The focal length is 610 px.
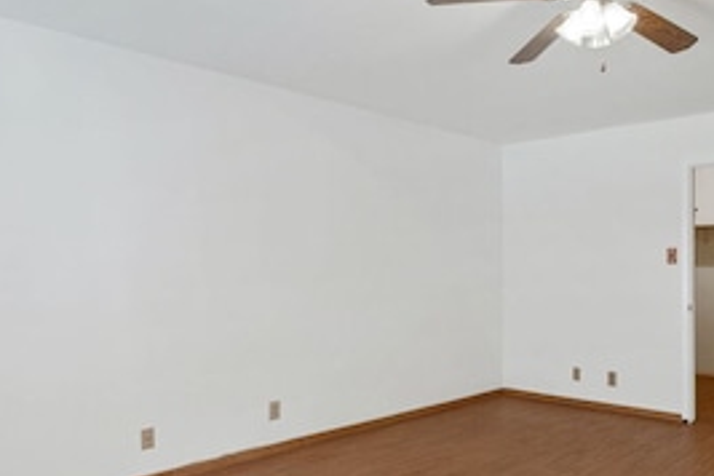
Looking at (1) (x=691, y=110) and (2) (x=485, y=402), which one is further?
(2) (x=485, y=402)

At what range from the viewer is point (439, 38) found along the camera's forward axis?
10.8 ft

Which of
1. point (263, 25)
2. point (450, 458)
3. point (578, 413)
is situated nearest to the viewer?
point (263, 25)

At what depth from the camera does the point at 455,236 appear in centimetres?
557

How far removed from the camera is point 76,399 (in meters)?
3.67

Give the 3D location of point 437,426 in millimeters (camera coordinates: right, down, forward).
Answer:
(723, 1551, 4847)

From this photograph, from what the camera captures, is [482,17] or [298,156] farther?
[298,156]

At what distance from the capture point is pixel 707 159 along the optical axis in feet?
14.6

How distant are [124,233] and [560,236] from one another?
11.8 feet

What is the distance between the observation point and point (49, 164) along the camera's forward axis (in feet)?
12.1

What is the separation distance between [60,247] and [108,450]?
116 cm

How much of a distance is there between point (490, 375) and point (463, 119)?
248cm

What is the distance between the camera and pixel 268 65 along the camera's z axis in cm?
404

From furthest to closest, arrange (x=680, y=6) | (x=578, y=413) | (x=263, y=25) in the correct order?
(x=578, y=413) → (x=263, y=25) → (x=680, y=6)

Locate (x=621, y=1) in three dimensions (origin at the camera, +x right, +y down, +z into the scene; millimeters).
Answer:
(1044, -904, 2242)

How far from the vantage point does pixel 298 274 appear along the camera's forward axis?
4.56 meters

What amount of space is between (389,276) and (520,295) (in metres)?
1.52

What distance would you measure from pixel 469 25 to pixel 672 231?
2.75 m

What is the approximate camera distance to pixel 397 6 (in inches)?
117

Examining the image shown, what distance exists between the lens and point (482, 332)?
5.73 meters

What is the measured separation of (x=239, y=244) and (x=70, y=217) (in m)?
0.97

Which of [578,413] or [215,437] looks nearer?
[215,437]

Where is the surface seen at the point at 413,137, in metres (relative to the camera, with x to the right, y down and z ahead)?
(0.58, -0.84, 5.30)
